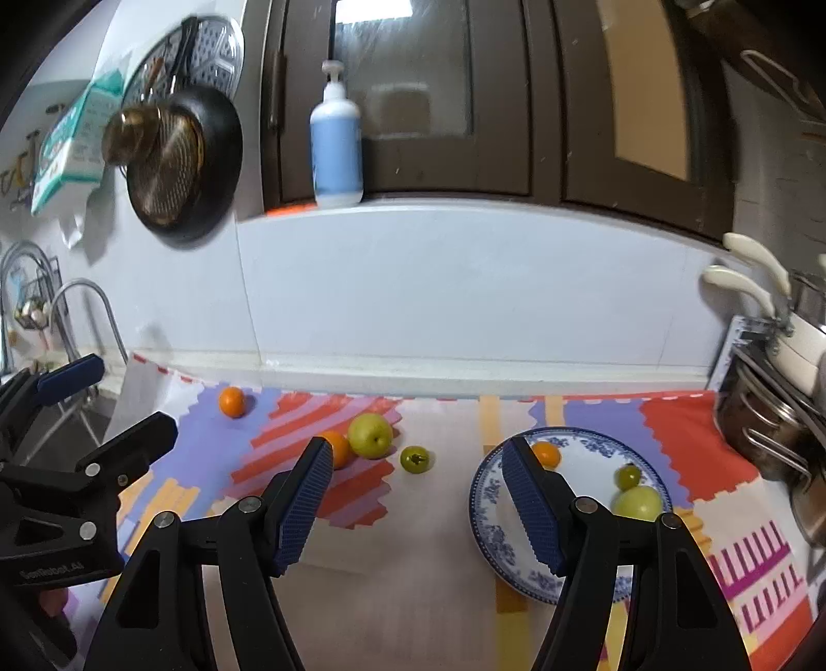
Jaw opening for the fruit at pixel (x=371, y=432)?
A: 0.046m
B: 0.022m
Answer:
A: 0.046m
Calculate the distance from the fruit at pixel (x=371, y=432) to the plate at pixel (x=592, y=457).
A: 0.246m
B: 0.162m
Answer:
A: 0.246m
